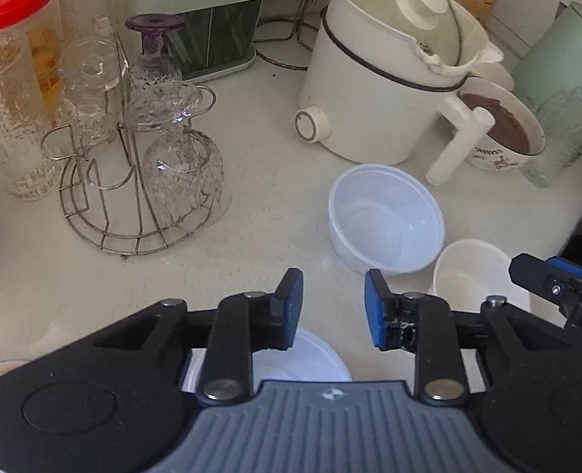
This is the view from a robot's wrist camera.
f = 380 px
(1) So how far is the cooker at <380, 96> from the surface at <59, 411>? Reply in plain English.
Solution: The surface at <59, 411> lies at a distance from the cooker at <380, 96> of about 34.7 cm.
(2) Could you tell me how far apart the surface at <314, 229> and the surface at <106, 160> really are? Reply in plain English.
Solution: A straight line from the surface at <314, 229> to the surface at <106, 160> would be 22.8 cm long.
(3) Find the depth of the cooker at <380, 96>. Reply in plain English.
Solution: The picture puts the cooker at <380, 96> at a depth of 33.1 cm.
